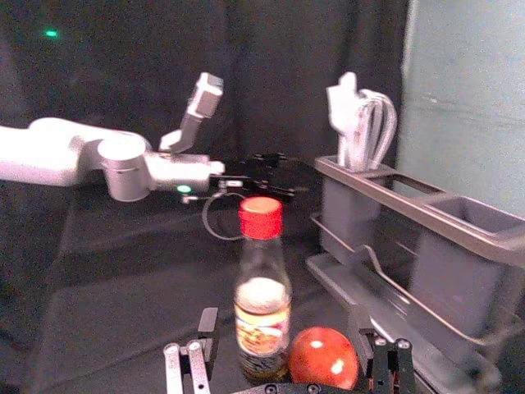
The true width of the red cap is 30mm.
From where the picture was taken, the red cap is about 231mm away.
